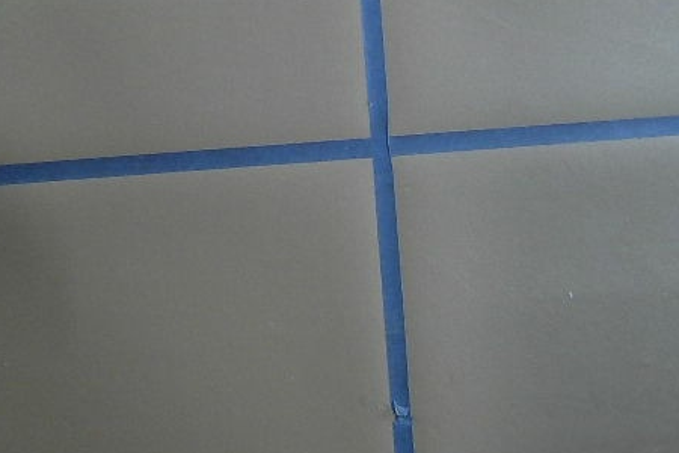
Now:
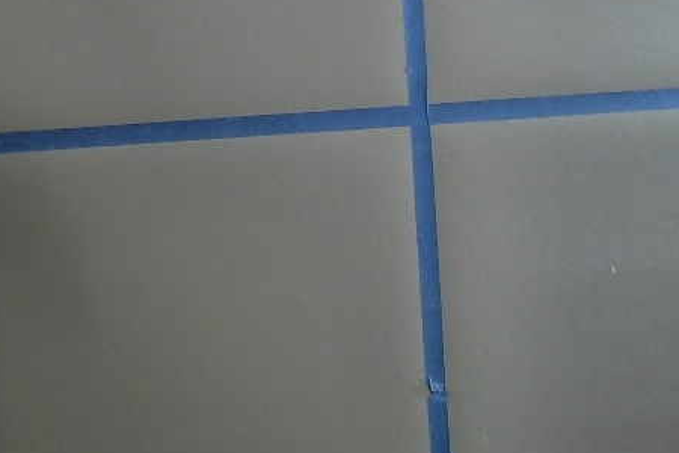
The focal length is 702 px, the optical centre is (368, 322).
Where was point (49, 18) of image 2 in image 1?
[19, 56]
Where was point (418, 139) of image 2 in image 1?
[380, 170]
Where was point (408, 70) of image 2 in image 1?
[369, 104]
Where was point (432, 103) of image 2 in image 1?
[393, 135]
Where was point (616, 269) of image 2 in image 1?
[573, 294]
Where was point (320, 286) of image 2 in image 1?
[286, 313]
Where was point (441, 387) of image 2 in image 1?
[406, 411]
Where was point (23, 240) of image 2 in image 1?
out of view
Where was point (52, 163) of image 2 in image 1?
[22, 197]
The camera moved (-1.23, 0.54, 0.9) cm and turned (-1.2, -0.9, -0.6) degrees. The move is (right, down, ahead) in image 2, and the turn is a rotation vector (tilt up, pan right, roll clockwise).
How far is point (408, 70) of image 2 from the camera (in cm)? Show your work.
Match in image 1: (369, 104)
Lens distortion: small
With the camera's turn undone = (369, 104) rotated by (1.2, 0.9, 0.6) degrees = (382, 88)
Parallax in x = 382 - 408 = -26 px
Pixels from centre = 382 - 368 = 14 px
Depth = (focal length * move right - pixels from centre * move ahead) / parallax = (702 * (-1.23) - 14 * 0.9) / (-26) = (-863.46 - 12.6) / (-26) = -876.06 / (-26) = 33.7 cm
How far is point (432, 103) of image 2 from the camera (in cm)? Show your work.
Match in image 1: (393, 135)
Lens distortion: small
With the camera's turn undone = (393, 135) rotated by (1.2, 0.9, 0.6) degrees = (406, 119)
Parallax in x = 406 - 432 = -26 px
Pixels from centre = 406 - 368 = 38 px
Depth = (focal length * move right - pixels from centre * move ahead) / parallax = (702 * (-1.23) - 38 * 0.9) / (-26) = (-863.46 - 34.2) / (-26) = -897.66 / (-26) = 34.5 cm
